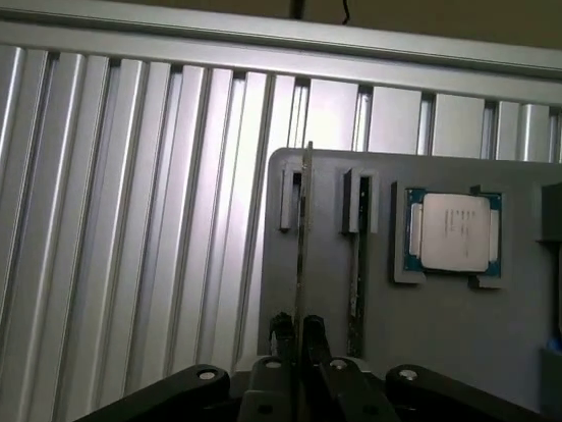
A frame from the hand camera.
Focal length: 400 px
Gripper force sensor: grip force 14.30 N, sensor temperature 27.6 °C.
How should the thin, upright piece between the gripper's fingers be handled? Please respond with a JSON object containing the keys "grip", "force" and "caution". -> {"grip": "Hold it by its flat faces, keeping it upright", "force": "gentle", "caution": "Avoid bending it or knocking it against the sides of the slots"}
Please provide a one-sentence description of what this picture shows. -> A black gripper holds a thin, upright piece over a grey holder containing slots and a computer processor, with a ribbed silver metal surface beneath.
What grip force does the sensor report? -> 14.30 N
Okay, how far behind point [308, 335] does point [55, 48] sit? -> 0.113 m
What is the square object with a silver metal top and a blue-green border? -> It is a computer processor.
